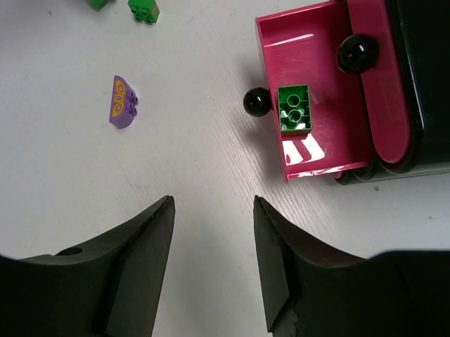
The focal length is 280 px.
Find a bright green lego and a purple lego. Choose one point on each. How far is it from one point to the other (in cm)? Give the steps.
Bright green lego: at (294, 110), depth ≈ 27.7 cm
Purple lego: at (124, 101), depth ≈ 35.2 cm
Difference across the image ≈ 20.1 cm
Depth difference = 35.2 - 27.7 = 7.5 cm
Total distance = sqrt(difference across the image^2 + depth difference^2) = sqrt(20.1^2 + 7.5^2) = 21.5 cm
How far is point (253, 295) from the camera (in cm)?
34.4
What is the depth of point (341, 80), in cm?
28.9
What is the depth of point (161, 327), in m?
0.345
